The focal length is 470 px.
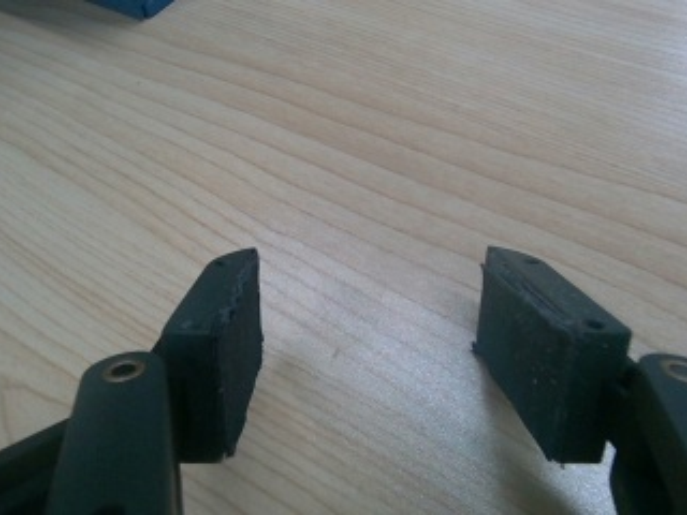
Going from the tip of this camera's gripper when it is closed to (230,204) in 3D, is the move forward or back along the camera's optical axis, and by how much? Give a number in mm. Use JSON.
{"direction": "forward", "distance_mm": 30}

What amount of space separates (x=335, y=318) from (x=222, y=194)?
2.28 inches

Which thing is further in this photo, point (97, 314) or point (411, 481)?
point (97, 314)

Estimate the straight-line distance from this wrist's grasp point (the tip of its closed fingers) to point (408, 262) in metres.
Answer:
0.016

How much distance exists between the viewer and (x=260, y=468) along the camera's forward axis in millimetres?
101

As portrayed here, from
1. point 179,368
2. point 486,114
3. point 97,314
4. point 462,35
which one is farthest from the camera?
point 462,35

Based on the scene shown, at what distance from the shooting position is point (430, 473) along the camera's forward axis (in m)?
0.096

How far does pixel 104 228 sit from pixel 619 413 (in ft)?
0.467

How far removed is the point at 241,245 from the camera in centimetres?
13.4

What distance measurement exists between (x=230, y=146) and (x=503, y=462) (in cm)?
12.3

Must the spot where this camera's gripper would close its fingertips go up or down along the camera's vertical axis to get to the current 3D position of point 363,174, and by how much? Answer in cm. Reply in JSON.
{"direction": "up", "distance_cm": 3.1}

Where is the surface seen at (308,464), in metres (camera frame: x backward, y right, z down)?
(-0.100, -0.008, 0.045)

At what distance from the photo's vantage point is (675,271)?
11.2 cm

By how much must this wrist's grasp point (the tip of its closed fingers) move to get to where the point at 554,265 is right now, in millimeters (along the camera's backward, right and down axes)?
(-5, 47, -5)

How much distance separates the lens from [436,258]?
123 mm

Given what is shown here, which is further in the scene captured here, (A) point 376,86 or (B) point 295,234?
(A) point 376,86

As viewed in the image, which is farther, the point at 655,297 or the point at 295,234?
the point at 295,234

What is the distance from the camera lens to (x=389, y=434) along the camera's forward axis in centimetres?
10.1

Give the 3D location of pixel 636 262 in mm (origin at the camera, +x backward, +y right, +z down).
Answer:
(-115, 71, 1)

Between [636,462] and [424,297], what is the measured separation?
5.9 centimetres

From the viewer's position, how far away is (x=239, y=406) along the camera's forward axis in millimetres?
79

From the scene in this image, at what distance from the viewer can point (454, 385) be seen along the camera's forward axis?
105 millimetres

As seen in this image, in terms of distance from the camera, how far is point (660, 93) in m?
0.143

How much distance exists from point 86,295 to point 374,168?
0.303 feet

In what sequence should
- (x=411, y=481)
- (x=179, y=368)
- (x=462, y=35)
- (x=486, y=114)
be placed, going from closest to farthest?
(x=179, y=368), (x=411, y=481), (x=486, y=114), (x=462, y=35)

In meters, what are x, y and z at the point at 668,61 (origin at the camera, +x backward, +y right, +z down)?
(-0.150, 0.103, -0.062)

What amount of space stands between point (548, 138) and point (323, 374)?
0.095m
